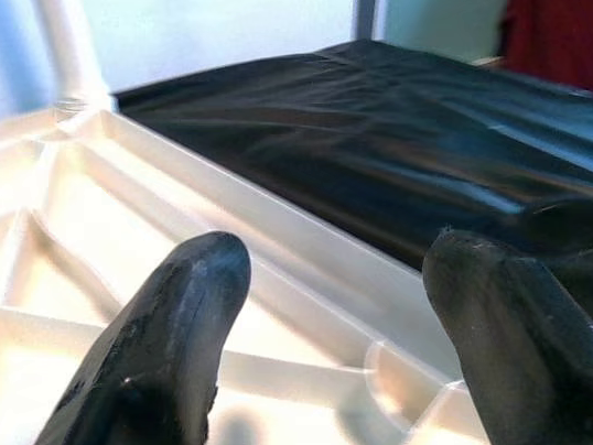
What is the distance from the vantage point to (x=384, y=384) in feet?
0.542

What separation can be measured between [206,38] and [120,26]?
122 mm

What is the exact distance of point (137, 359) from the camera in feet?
0.197

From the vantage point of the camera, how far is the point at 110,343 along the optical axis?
2.52 inches

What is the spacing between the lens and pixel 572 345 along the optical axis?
0.195ft

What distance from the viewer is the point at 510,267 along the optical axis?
0.239 ft

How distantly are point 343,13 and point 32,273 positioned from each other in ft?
2.266

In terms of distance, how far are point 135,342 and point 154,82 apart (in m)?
0.576

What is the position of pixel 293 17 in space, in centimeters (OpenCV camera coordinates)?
(-0.4, -32.3, 70.0)

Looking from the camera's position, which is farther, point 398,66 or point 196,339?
point 398,66

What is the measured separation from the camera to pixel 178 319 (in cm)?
6.5

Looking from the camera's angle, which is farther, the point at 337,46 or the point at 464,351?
the point at 337,46

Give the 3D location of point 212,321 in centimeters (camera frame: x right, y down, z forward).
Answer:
(-1.4, 1.7, 7.6)

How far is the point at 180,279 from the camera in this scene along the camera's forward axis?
7.3 centimetres

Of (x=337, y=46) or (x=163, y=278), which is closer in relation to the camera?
(x=163, y=278)

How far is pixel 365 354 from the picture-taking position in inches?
6.86

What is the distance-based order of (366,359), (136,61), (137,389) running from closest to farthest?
(137,389)
(366,359)
(136,61)

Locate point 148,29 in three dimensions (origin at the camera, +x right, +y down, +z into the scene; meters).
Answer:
(-0.183, -0.239, 0.550)

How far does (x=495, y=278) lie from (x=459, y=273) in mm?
12

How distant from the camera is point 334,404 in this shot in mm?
163

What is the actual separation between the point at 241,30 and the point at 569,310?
65.9 cm

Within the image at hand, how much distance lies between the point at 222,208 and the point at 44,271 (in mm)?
106

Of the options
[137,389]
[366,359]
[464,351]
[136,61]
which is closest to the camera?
[137,389]
